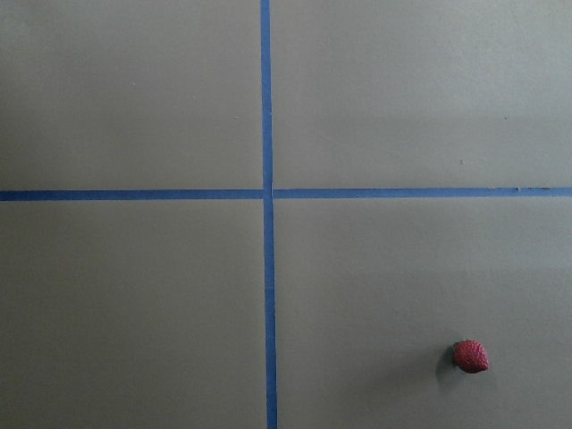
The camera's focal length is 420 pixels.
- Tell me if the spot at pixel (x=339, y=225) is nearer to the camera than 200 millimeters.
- no
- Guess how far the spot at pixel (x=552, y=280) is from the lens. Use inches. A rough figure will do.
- 17 inches
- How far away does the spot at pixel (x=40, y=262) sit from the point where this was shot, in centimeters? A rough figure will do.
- 39 centimeters
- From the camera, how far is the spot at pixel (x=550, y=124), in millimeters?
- 451 millimeters
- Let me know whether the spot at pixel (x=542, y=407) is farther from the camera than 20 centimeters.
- yes
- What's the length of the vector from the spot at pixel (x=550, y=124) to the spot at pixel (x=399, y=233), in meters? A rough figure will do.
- 0.21 meters
